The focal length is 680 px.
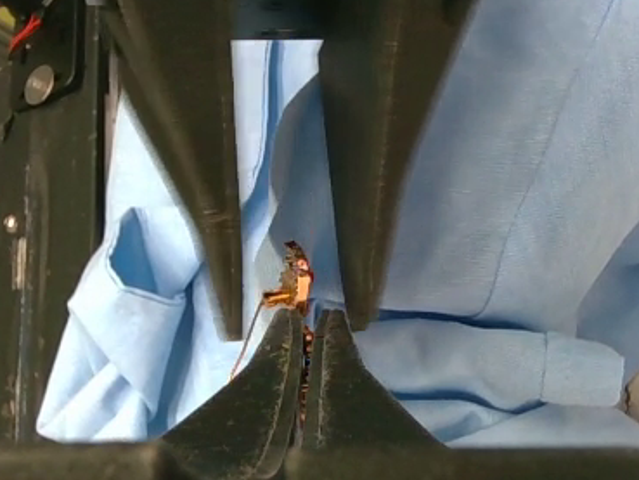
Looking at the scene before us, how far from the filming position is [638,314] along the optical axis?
0.246m

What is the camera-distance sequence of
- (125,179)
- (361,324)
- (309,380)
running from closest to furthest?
(309,380), (361,324), (125,179)

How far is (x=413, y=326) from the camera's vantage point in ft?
0.634

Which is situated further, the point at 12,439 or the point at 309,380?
the point at 12,439

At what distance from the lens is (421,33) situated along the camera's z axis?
0.125 meters

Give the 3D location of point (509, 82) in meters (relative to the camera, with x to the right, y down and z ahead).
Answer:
(0.051, -0.042, 0.179)

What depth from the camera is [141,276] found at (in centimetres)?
34.0

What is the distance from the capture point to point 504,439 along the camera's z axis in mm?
194

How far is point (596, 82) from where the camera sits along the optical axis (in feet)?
0.555

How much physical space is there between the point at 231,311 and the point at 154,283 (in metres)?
0.207

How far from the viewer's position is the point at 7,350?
1.464ft

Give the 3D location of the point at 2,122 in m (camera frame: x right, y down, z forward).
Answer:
(-0.237, -0.088, 0.513)

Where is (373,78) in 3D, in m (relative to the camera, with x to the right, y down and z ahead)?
(0.010, -0.031, 0.132)

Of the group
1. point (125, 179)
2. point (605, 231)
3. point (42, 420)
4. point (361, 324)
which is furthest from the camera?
point (125, 179)

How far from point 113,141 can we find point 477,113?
313mm

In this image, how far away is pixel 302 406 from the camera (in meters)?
0.096

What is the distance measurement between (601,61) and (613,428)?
115mm

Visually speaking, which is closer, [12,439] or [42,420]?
[42,420]

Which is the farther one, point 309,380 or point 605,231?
point 605,231

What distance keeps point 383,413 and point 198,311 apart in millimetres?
271

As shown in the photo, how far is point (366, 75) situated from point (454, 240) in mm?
64

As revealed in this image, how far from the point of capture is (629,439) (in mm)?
215

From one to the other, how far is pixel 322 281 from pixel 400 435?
0.104 m
